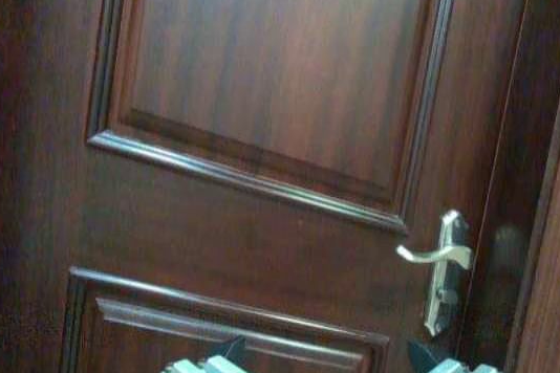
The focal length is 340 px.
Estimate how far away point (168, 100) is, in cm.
43.9
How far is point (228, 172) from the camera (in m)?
0.46
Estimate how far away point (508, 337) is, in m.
0.44
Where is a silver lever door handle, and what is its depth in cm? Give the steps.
Position in the image: (457, 254)
Edge pixels: (396, 249), (471, 258)
Span in the image = √((471 − 396)² + (258 − 249)²) = 76 px
Real span ≈ 10.6 cm
Depth = focal length × real span ÷ span in the image = 340 × 10.6 ÷ 76 = 47.4 cm
